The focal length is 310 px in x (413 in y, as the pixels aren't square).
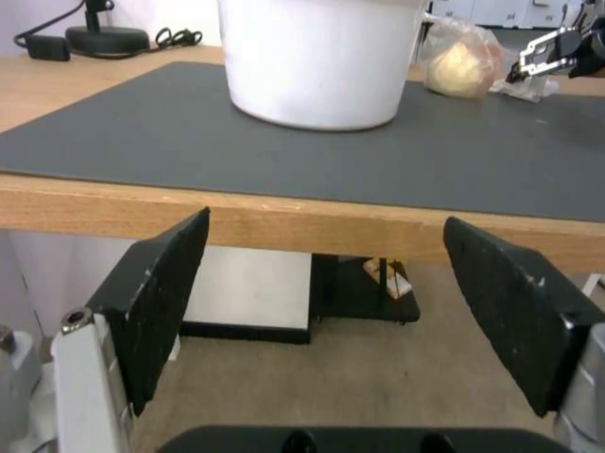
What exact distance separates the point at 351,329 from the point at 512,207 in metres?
1.056

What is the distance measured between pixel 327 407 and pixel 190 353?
1.629 ft

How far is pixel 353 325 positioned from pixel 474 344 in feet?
1.571

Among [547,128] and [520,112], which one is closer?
[547,128]

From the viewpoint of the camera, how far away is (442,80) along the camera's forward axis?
1.428ft

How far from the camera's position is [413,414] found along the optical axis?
0.978 meters

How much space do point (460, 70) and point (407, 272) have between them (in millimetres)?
1144

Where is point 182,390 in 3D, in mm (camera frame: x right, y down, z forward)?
(-387, 393, 988)

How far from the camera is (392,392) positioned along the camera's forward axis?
103.0cm

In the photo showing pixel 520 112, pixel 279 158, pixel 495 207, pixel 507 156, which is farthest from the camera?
pixel 520 112

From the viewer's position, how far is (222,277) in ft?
3.494

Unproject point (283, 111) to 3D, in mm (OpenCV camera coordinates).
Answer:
(-16, -78, 270)

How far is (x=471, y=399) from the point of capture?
102.9 cm

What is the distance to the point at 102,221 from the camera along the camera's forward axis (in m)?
0.184

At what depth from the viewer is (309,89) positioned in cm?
25.6

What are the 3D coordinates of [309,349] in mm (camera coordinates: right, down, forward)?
(27, 333, 1128)

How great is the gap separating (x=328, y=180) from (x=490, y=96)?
1.267ft

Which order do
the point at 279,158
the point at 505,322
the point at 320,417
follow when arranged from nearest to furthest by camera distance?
the point at 505,322 → the point at 279,158 → the point at 320,417

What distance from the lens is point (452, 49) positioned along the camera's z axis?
43.6cm

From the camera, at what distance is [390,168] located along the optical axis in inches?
9.01

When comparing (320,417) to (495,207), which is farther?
(320,417)

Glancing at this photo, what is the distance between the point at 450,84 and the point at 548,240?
297mm

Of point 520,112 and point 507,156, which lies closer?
point 507,156
